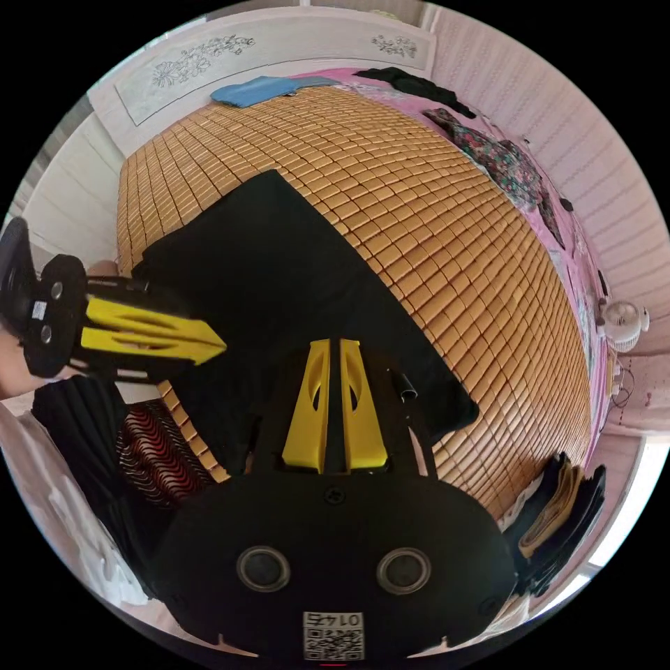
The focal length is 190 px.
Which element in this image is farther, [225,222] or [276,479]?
[225,222]

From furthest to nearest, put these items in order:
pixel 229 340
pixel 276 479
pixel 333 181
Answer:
pixel 333 181, pixel 229 340, pixel 276 479

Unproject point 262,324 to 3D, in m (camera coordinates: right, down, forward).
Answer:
(-0.087, -0.020, 0.226)

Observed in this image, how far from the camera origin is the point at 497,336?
261mm

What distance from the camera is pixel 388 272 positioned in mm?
256

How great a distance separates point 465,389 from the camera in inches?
9.73

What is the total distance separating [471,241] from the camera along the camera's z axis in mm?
277

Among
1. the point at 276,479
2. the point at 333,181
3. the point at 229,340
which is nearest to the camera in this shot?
the point at 276,479

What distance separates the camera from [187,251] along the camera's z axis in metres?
0.228

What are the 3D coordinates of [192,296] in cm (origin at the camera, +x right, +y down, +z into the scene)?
(-19.6, -6.1, 22.2)

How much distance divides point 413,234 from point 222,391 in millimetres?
353

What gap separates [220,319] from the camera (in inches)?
8.75

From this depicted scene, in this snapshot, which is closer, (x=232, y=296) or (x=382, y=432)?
(x=382, y=432)

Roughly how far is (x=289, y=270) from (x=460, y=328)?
257 mm

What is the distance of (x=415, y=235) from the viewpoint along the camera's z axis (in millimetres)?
268

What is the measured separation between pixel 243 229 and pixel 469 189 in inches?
18.79

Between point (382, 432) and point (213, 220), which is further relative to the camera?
point (213, 220)

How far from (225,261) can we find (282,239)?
85 mm

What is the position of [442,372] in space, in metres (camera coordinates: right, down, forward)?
(0.148, 0.043, 0.242)

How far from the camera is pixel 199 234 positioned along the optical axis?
0.232 metres

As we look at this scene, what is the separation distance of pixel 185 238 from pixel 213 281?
111 millimetres

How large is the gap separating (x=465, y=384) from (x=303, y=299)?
0.846 ft

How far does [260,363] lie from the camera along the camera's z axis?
221mm
